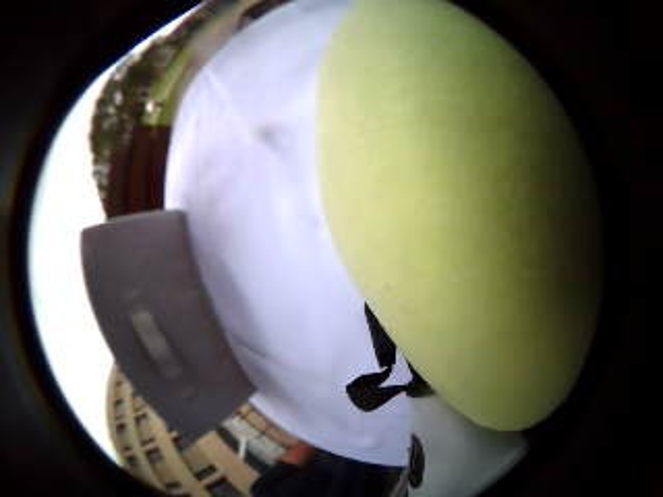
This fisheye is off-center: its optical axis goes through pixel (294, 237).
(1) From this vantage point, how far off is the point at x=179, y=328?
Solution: 15 cm
